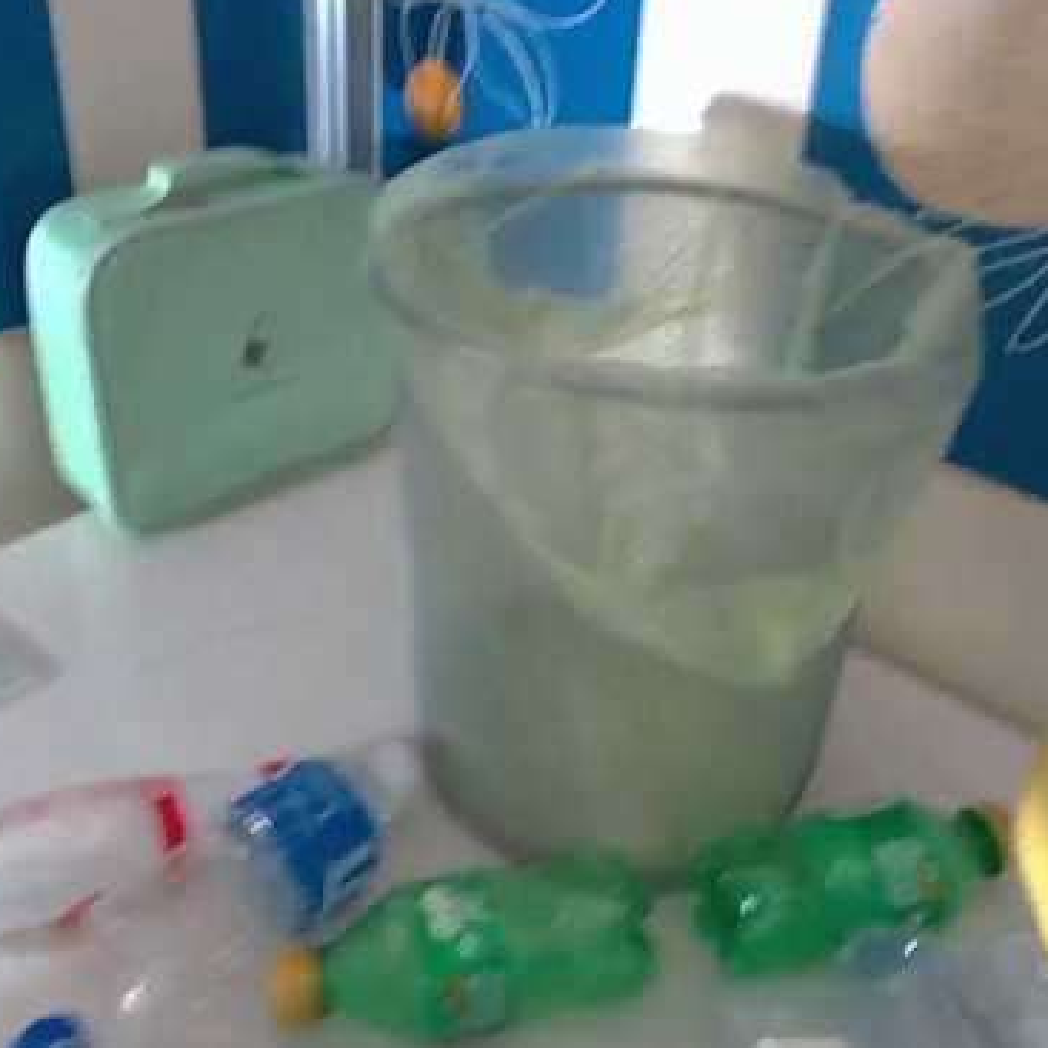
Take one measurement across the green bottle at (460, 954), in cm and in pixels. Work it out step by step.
Real size ~ 15.6 cm
Edge pixels: (271, 989), (645, 921)
Size in the image = sqrt((645 - 271)**2 + (989 - 921)**2) = 380 px
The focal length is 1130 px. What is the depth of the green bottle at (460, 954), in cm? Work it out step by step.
Distance from the camera = focal length * real size / size in the image = 1130 * 15.6 / 380 = 46.4 cm
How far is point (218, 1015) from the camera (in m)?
0.469
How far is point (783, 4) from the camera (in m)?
0.637
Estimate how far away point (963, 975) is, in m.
0.470
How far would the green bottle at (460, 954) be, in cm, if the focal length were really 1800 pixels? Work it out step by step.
Distance from the camera = focal length * real size / size in the image = 1800 * 15.6 / 380 = 73.9 cm
